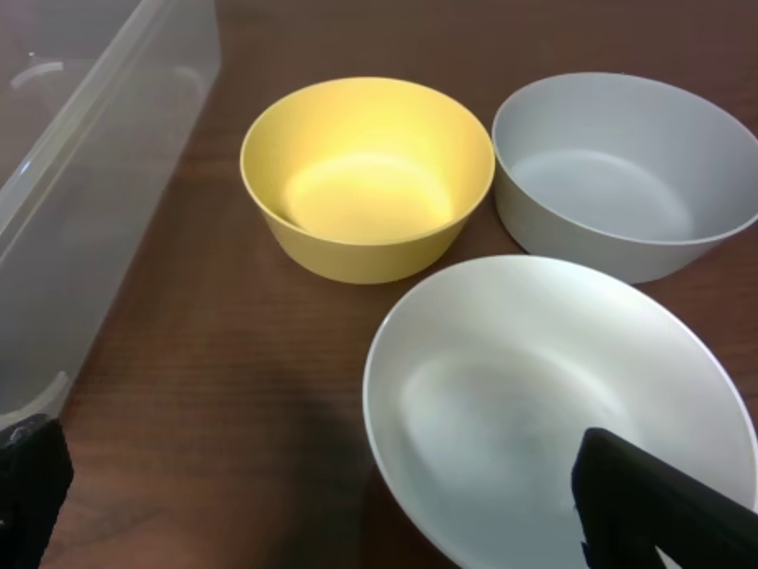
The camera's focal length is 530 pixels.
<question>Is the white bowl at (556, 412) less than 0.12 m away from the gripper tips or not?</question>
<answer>No</answer>
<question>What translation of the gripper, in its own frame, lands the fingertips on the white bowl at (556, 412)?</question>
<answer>Right by 0.098 m / down by 0.070 m / forward by 0.101 m</answer>
